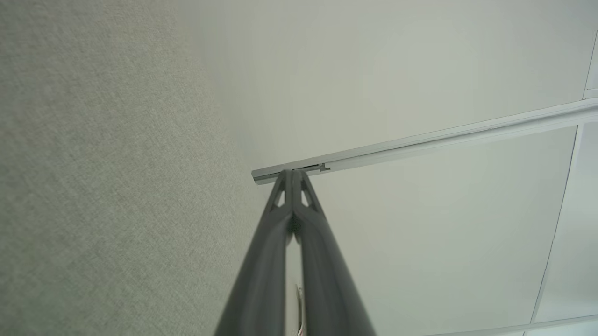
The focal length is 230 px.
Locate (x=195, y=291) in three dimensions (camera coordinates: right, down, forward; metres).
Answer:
(-0.104, 0.134, 0.224)

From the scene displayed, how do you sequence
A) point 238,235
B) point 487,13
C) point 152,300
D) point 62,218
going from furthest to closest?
point 487,13
point 238,235
point 152,300
point 62,218

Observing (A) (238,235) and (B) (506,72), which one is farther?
(B) (506,72)

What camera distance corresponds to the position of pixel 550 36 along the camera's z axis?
0.565 m

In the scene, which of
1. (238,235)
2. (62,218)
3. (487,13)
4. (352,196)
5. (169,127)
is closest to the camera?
(62,218)

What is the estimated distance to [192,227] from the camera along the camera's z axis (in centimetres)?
24.1

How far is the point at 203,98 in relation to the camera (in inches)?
13.05

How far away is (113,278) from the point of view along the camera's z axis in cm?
15.4

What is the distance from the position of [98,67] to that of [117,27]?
0.185ft

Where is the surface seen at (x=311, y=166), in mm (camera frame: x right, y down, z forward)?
(44, 25, 769)

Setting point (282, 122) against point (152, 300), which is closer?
point (152, 300)

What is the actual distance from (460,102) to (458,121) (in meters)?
0.055

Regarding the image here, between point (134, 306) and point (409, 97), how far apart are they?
720 millimetres

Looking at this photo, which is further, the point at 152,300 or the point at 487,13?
the point at 487,13

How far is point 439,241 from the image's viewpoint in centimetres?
85.5

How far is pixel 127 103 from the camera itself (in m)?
0.197

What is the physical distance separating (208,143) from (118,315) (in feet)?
0.680

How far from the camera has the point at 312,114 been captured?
2.277 feet

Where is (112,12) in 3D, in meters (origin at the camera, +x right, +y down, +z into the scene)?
(-0.173, -0.136, 0.203)

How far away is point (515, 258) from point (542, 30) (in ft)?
2.638

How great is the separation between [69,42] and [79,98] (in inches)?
1.71

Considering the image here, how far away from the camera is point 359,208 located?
32.34 inches

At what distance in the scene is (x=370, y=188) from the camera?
2.571 feet
